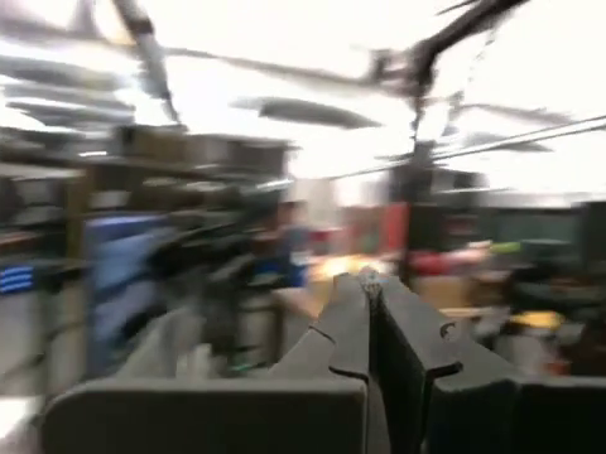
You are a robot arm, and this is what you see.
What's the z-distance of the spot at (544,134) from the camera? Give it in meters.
3.21 m from the camera.
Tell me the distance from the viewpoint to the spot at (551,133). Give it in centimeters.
319 cm, roughly.
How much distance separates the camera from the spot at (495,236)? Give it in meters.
It's 3.28 m away.
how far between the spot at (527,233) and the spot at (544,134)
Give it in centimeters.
Approximately 83 cm.
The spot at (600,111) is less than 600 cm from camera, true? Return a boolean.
true
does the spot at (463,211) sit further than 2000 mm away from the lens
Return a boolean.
true
